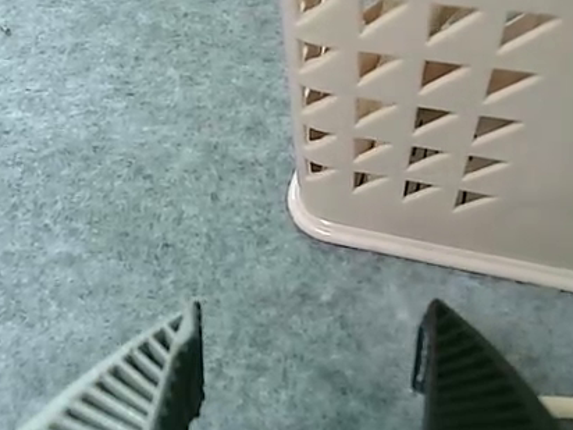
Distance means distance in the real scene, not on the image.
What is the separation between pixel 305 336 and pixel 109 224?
7.8 cm

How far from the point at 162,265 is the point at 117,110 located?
72mm

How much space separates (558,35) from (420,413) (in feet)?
0.33

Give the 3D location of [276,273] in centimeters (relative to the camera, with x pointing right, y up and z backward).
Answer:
(-0.3, -1.8, -19.5)

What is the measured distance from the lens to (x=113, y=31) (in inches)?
10.40

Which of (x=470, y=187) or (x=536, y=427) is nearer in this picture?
(x=536, y=427)

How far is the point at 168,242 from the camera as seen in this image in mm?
205

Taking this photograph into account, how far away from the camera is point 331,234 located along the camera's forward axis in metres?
0.20

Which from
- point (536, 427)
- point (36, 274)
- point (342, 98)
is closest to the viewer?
point (536, 427)

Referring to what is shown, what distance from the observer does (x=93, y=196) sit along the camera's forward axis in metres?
0.22

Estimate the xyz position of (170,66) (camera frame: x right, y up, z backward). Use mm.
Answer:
(-46, 59, -250)

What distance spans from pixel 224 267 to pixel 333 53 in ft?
0.26

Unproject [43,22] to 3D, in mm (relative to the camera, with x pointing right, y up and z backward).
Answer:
(-106, 84, -272)

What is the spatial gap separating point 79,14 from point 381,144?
6.70 inches

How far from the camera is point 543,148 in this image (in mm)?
150

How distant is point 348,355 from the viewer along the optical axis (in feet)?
0.59

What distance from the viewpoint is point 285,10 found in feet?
0.47

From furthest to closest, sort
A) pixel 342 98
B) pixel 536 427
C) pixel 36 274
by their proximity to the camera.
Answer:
pixel 36 274, pixel 342 98, pixel 536 427

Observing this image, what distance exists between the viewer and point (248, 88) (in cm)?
24.0

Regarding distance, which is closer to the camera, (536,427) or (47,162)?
(536,427)

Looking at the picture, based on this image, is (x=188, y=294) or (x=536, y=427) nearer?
(x=536, y=427)

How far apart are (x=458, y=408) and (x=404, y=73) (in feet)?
0.26

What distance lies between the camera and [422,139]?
0.525 ft
